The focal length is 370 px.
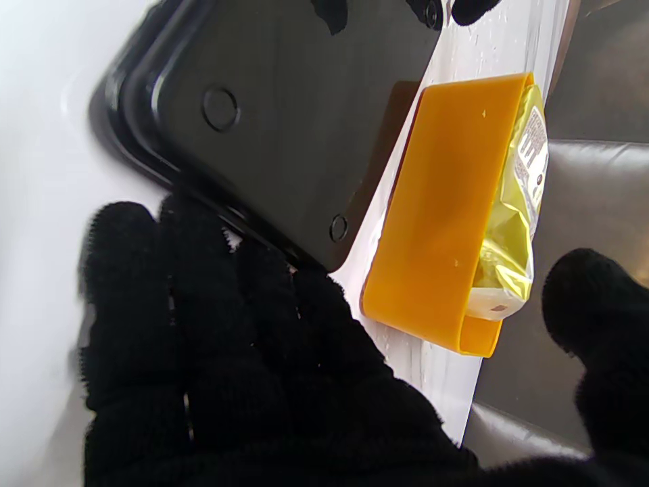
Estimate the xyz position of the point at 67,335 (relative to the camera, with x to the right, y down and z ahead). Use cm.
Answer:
(-7.1, 2.6, 10.2)

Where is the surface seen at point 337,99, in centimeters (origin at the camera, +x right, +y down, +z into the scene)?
(0.5, -5.6, 14.4)

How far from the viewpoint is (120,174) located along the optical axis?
0.105 m

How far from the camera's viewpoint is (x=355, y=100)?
0.154 m

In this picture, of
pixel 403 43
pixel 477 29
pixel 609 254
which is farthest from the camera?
pixel 609 254

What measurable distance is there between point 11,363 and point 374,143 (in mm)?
151

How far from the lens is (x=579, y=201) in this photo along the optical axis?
49.7 cm

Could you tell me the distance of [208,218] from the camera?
0.368 ft

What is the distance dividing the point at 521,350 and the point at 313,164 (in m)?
0.476

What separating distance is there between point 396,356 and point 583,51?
1.853 ft

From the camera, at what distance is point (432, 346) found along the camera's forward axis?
0.344 m

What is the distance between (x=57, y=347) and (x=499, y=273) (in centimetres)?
18.6

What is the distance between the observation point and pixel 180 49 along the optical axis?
9.3 cm

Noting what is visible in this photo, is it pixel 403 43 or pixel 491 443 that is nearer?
pixel 403 43

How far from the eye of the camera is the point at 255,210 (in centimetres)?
11.9

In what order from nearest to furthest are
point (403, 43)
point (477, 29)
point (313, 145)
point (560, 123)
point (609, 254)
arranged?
point (313, 145) < point (403, 43) < point (477, 29) < point (609, 254) < point (560, 123)

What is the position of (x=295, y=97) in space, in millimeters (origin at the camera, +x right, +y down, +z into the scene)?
(-10, -50, 126)

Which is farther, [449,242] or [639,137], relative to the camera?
[639,137]

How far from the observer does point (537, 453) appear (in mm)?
452

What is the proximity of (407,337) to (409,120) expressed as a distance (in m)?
0.167

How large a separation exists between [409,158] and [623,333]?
16.5 cm

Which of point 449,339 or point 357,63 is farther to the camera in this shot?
point 449,339

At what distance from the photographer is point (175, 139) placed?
0.309 ft
